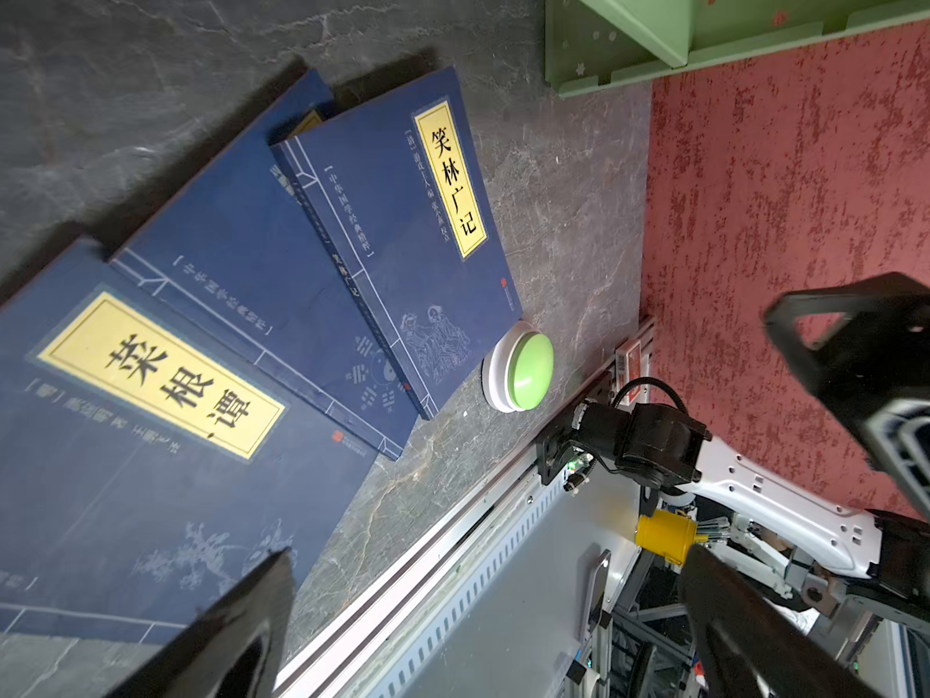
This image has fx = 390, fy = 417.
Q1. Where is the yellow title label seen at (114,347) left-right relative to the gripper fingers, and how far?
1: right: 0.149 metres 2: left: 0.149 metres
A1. 2

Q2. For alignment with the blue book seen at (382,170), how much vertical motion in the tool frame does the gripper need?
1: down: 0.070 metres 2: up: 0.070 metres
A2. 2

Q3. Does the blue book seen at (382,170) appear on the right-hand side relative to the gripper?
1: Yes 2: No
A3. 2

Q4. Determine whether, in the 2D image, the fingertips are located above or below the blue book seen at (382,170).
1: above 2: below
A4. 2

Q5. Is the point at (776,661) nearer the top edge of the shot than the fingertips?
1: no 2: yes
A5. 1

